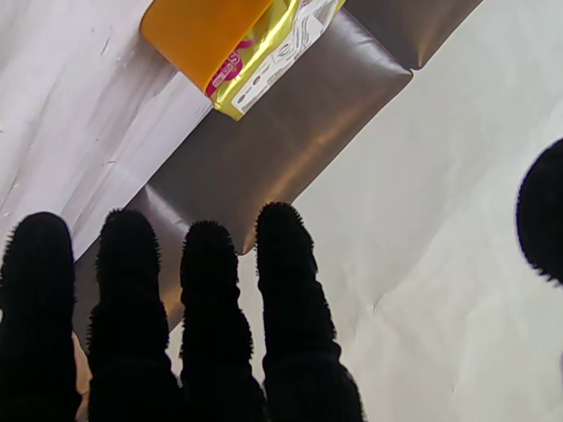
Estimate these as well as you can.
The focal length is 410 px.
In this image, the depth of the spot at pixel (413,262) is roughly 62.5 cm.
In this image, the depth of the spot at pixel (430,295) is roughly 62.4 cm.
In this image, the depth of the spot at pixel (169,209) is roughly 59.0 cm.
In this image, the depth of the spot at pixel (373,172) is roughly 63.1 cm.
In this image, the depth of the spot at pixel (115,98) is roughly 29.7 cm.
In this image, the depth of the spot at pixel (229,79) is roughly 26.1 cm.
